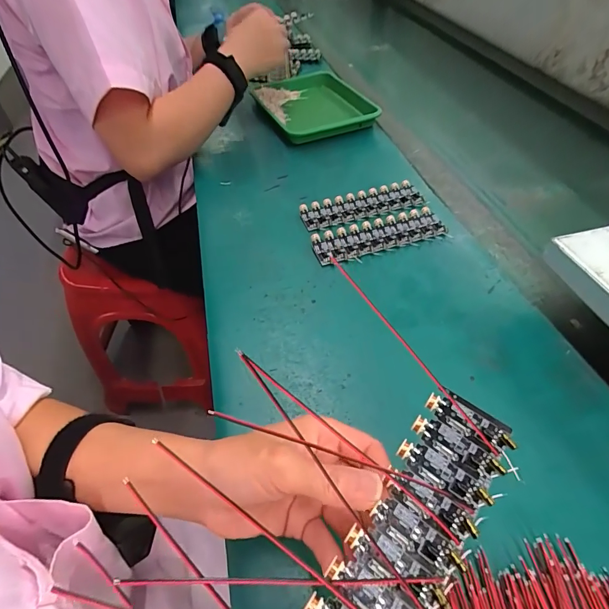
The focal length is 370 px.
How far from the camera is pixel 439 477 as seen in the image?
0.599 ft

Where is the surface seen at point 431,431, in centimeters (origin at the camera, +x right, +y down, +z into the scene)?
(6.6, 6.6, 19.5)

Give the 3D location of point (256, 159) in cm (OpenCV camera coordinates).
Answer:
(-7.2, -21.9, 56.1)

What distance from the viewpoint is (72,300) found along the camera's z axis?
78.0cm

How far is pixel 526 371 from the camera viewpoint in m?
0.31

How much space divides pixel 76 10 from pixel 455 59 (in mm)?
932

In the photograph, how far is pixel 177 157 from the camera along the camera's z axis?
520mm

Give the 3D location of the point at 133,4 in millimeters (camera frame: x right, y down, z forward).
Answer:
(-220, -386, 477)

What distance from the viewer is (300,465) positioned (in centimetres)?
17.9

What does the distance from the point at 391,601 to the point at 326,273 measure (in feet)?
0.94

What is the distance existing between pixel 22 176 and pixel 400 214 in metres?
0.65

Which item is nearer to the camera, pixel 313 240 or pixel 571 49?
pixel 313 240

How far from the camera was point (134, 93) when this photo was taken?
41.3 centimetres

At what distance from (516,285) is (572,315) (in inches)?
2.18

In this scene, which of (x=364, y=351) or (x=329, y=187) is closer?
(x=364, y=351)

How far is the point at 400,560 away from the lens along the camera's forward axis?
163 mm

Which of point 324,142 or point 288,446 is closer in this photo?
point 288,446

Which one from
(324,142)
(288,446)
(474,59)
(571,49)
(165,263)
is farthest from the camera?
(474,59)

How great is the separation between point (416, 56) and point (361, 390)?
108.3 cm

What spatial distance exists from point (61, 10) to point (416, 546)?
54.3cm

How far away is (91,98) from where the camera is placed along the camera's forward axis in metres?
0.42

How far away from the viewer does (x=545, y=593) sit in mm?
205

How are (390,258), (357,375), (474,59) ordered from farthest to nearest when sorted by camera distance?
1. (474,59)
2. (390,258)
3. (357,375)
